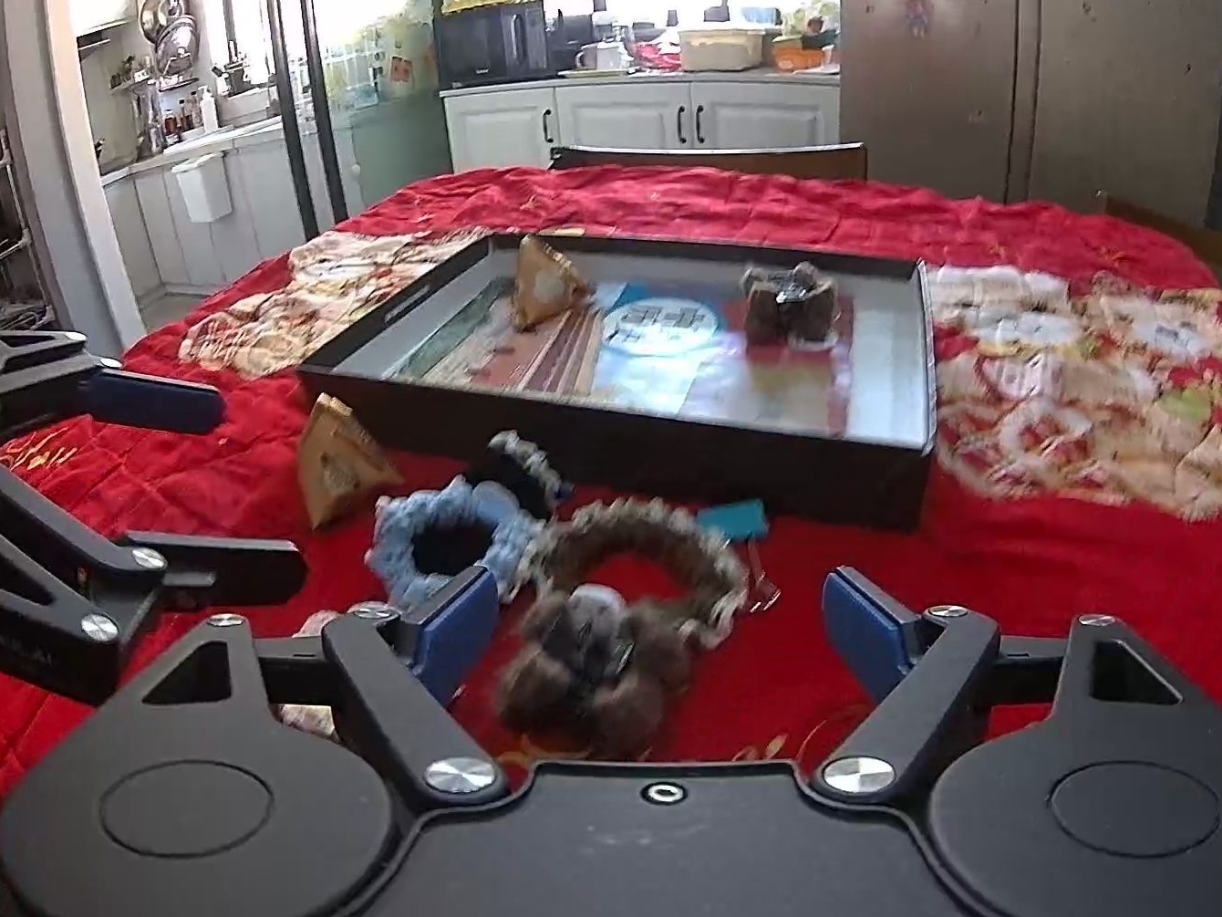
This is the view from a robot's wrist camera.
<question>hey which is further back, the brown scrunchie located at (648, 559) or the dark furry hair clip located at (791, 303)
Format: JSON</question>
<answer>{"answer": "dark furry hair clip"}</answer>
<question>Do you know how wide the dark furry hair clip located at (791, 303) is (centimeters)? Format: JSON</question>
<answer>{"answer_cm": 5.3}</answer>
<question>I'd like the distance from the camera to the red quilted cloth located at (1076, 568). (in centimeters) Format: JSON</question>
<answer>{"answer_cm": 23.2}</answer>
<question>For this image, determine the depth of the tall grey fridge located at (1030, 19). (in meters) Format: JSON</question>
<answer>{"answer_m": 1.118}</answer>
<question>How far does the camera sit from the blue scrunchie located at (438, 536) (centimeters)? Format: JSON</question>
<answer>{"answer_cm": 24.9}</answer>
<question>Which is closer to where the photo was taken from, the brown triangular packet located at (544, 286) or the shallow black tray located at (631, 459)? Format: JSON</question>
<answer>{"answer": "shallow black tray"}</answer>
